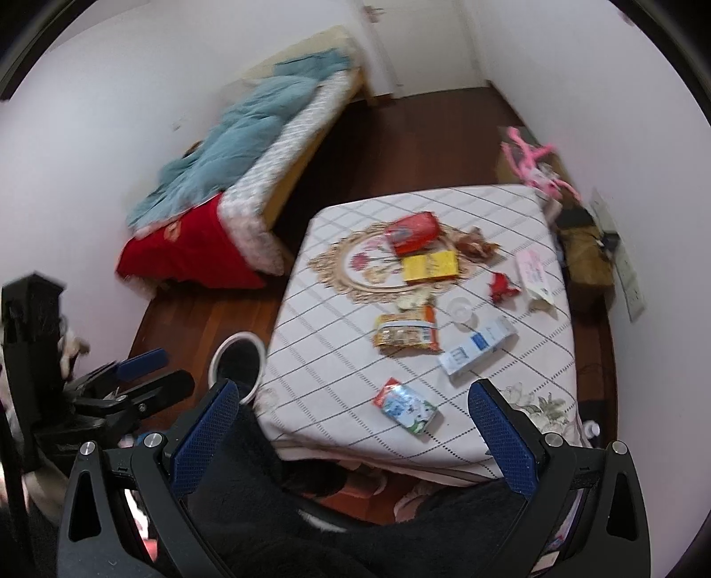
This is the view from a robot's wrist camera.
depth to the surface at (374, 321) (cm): 48
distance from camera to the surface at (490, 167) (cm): 116
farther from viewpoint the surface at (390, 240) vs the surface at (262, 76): surface at (262, 76)
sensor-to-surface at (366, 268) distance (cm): 55
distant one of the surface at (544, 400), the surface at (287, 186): surface at (287, 186)
